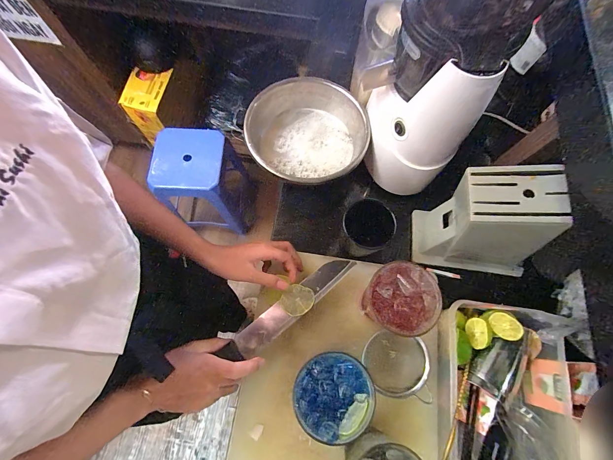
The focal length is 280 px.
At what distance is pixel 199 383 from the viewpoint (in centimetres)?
34.1

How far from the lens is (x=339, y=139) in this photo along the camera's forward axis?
1.799 feet

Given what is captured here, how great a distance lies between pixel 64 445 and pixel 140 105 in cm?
107.1

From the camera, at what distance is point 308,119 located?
1.817 feet

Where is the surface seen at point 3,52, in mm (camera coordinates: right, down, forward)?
(-204, -119, 188)

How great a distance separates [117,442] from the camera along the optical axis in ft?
3.53

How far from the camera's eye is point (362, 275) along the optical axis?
1.553ft

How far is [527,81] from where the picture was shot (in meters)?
0.61

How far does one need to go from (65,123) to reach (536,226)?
18.75 inches

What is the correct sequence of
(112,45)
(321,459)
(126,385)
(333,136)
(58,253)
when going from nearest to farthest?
(58,253)
(126,385)
(321,459)
(333,136)
(112,45)

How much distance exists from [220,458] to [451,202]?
4.111 feet

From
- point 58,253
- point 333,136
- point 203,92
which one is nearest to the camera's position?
point 58,253

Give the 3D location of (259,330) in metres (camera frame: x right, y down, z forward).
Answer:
(-0.069, 0.148, 0.413)

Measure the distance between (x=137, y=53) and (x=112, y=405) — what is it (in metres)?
1.17

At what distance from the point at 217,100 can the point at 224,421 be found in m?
1.35

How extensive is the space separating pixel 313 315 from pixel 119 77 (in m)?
1.16

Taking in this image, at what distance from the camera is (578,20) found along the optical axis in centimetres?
50.2

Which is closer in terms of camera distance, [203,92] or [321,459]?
[321,459]

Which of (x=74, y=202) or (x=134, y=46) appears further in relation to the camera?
(x=134, y=46)

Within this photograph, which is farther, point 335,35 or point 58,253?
point 335,35

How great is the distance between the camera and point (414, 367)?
16.34 inches

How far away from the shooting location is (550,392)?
0.40 metres

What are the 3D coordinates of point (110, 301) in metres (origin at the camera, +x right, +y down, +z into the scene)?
(-0.179, 0.065, 0.256)
